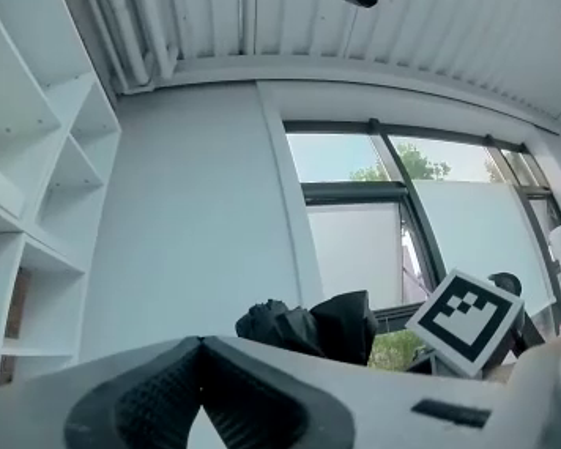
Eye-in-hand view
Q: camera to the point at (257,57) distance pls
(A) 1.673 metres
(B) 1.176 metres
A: (A)
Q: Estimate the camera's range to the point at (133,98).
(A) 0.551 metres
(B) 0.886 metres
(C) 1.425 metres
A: (C)
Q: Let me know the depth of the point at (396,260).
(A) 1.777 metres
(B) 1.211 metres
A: (A)
